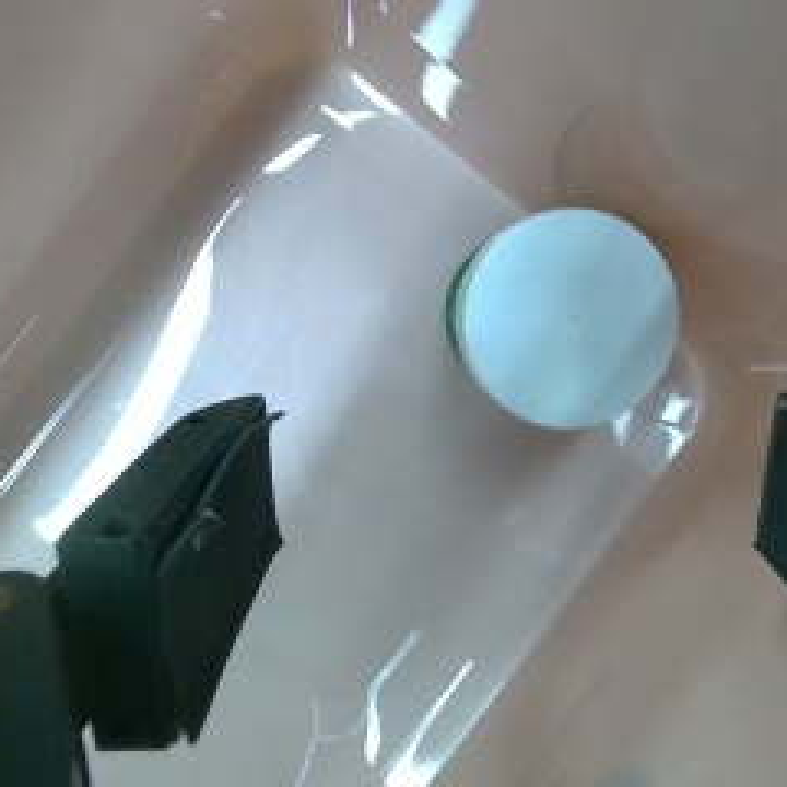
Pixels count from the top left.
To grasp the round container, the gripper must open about 4.0 centimetres.
